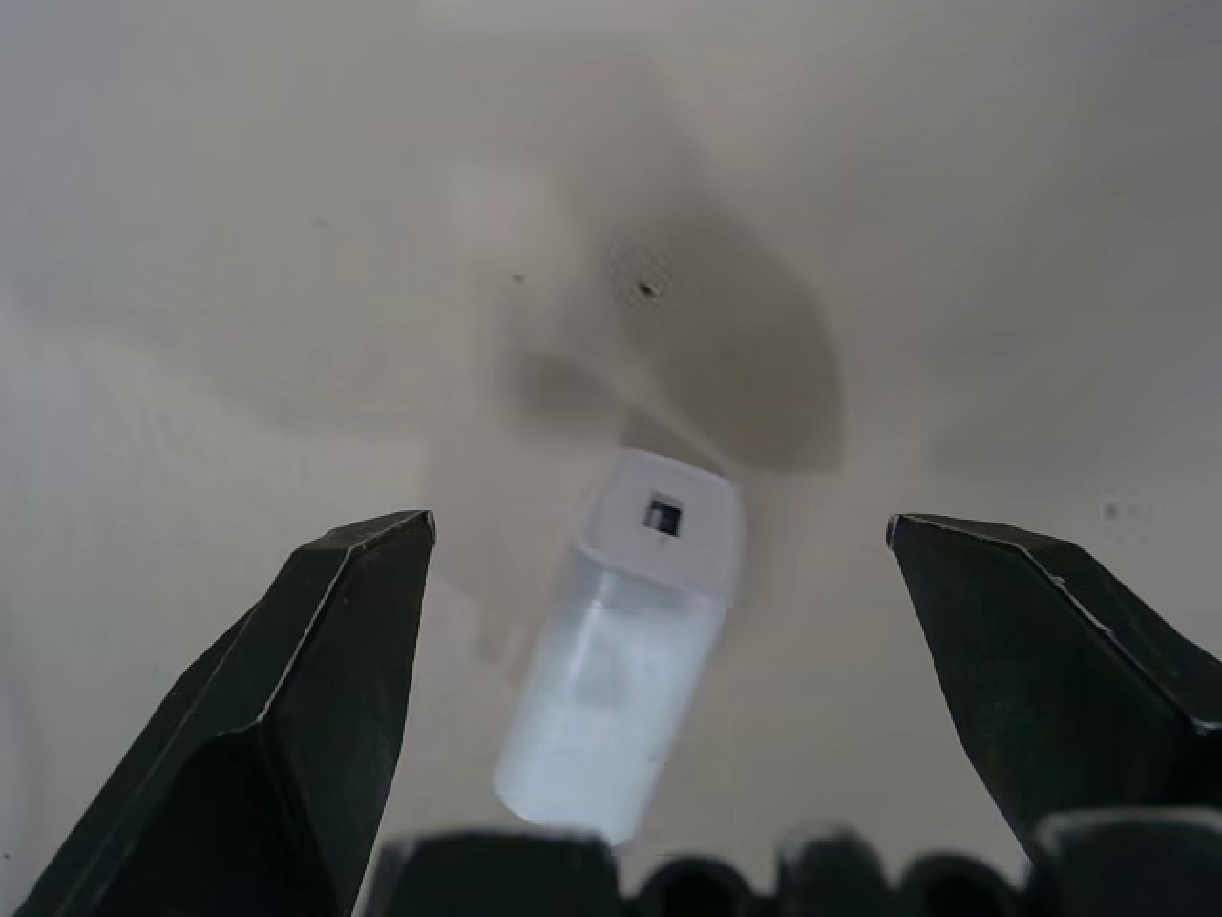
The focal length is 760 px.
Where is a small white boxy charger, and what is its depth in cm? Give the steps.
Pixel: (646, 587)
Endpoints: (546, 622), (699, 672)
Size in pixels = √((699 - 546)² + (672 - 622)²) = 161 px
Actual size ≈ 2.4 cm
Depth = focal length · actual size / size in pixels = 760 · 2.4 / 161 = 11.3 cm
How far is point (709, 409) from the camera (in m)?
0.132
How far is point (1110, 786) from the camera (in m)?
0.066
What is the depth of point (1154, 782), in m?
0.061
